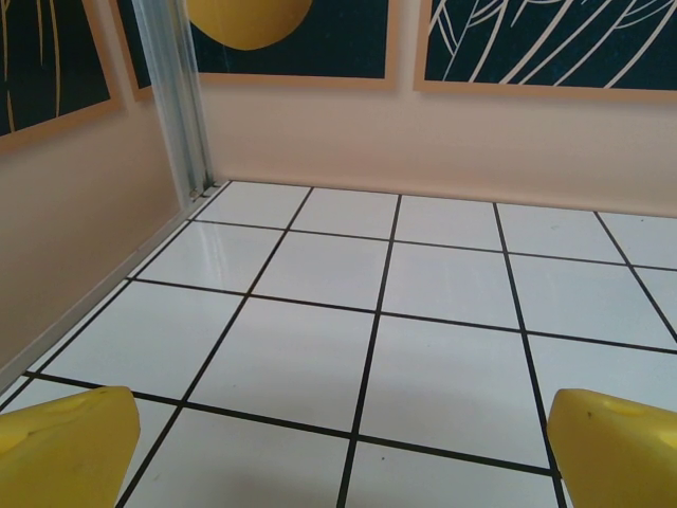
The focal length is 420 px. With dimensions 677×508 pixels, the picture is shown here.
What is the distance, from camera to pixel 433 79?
43.2 centimetres

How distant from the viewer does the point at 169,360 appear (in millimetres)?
268

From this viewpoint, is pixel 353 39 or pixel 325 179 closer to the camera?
pixel 353 39

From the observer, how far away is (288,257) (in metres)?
0.366

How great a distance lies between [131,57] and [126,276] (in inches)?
9.29

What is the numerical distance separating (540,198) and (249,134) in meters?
0.346

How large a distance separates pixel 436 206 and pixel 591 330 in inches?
7.85

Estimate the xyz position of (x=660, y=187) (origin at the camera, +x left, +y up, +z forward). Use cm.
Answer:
(-33.8, 7.2, 43.2)

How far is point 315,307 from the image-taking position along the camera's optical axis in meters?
0.309

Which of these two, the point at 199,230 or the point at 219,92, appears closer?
the point at 199,230

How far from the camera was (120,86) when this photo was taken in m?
0.413

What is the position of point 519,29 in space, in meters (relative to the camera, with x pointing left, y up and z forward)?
(-0.174, 0.216, 0.394)

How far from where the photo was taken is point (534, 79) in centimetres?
41.2

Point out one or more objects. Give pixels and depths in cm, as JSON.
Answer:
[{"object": "peach wall", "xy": [444, 138], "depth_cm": 45.8}, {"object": "metal post", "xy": [180, 95], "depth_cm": 46.9}]

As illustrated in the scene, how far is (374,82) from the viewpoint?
0.446m

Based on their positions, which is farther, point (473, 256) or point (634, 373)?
point (473, 256)

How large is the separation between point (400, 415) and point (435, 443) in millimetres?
24

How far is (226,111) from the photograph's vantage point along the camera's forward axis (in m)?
0.497
